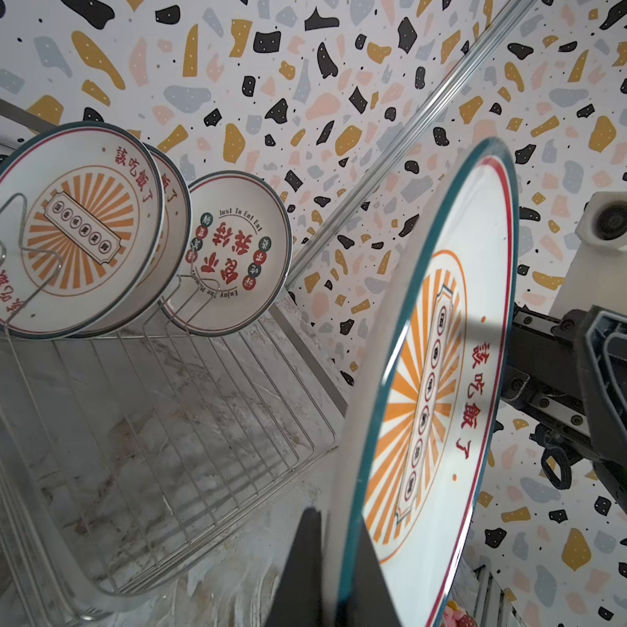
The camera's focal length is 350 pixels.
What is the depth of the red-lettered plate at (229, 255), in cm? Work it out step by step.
Actual size ≈ 18.8 cm
Edges: (211, 335), (252, 175)
Apparent size = √((252 − 211)² + (335 − 175)²) = 165 px
Depth = focal length × actual size / apparent size = 350 × 18.8 / 165 = 39.9 cm
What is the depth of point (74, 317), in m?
0.26
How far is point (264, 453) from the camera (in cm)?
42.5
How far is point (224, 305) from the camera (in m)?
0.42
